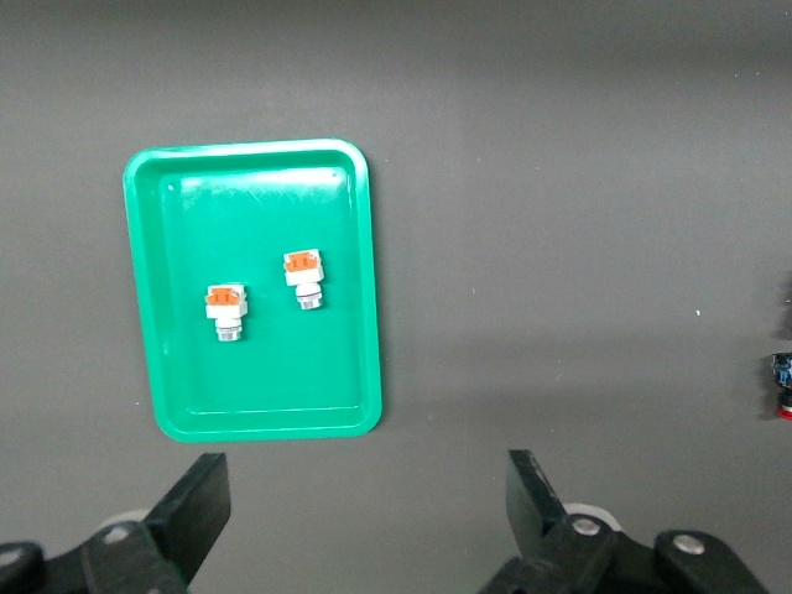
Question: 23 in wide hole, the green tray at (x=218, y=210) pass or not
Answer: yes

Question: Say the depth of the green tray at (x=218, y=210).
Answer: about 21.4 in

